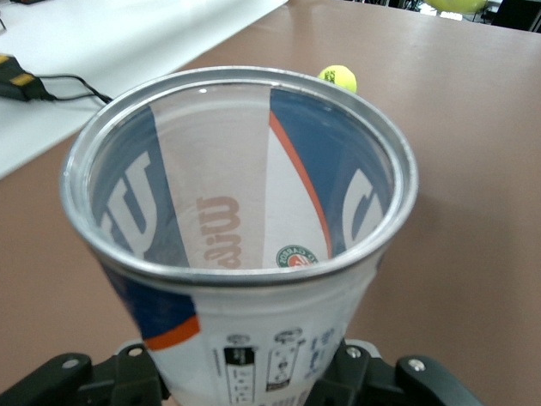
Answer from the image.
Between the spot at pixel 132,56 and the spot at pixel 507,190, what's closest to the camera? Answer in a sentence.
Between the spot at pixel 132,56 and the spot at pixel 507,190, the one more in the foreground is the spot at pixel 507,190.
Find the difference in distance from the camera, the spot at pixel 420,269 versus the spot at pixel 377,236. Use mm. Answer in a sentence.
The difference in camera distance, the spot at pixel 420,269 minus the spot at pixel 377,236, is 267 mm.
I'm trying to figure out if the spot at pixel 88,65 or the spot at pixel 112,348 is closer to the camera. Which? Answer in a sentence.
Of the spot at pixel 88,65 and the spot at pixel 112,348, nearest the camera position is the spot at pixel 112,348.
Checking: how far is the spot at pixel 24,392 from my camera right now (mm)? Answer in a sentence.
From the look of it, the spot at pixel 24,392 is 92 mm from the camera.
What's the straight distance from the spot at pixel 88,65 over to the spot at pixel 112,348 (mm)? Answer in a sentence.
A string stretched from the spot at pixel 88,65 to the spot at pixel 112,348 would measure 613 mm.
Please give distance of the spot at pixel 377,236 from the spot at pixel 507,190. Use mm. Answer in a sentence.
The distance separating the spot at pixel 377,236 and the spot at pixel 507,190 is roughly 463 mm.
